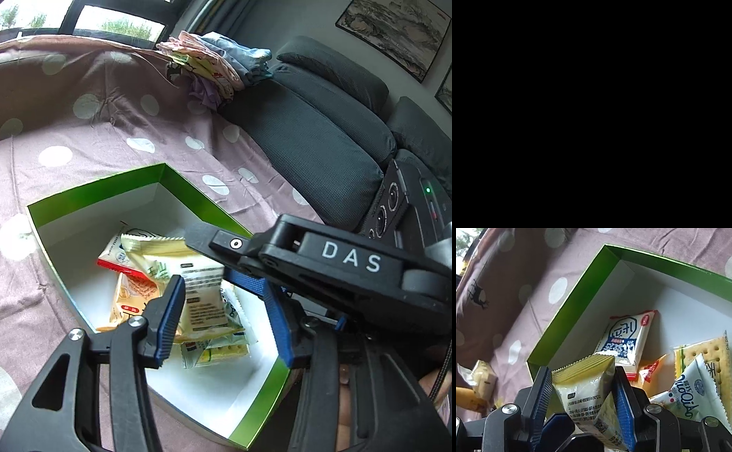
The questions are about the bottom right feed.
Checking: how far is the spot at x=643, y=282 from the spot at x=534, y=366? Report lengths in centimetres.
The distance is about 19.3 centimetres.
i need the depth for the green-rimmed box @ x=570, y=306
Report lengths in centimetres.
Roughly 26.1 centimetres.
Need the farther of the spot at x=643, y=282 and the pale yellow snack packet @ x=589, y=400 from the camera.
Farther: the spot at x=643, y=282
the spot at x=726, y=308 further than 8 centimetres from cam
yes
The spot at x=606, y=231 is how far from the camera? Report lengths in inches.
I'd estimate 14.7 inches.
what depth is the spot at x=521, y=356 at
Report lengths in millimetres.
Depth: 450 millimetres.
